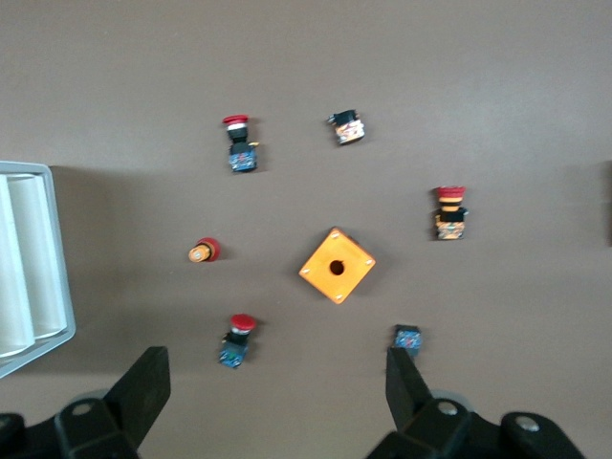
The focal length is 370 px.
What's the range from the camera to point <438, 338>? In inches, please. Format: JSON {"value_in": 22.5}
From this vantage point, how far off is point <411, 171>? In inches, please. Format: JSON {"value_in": 21.3}
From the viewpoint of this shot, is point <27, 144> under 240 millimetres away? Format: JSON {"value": false}
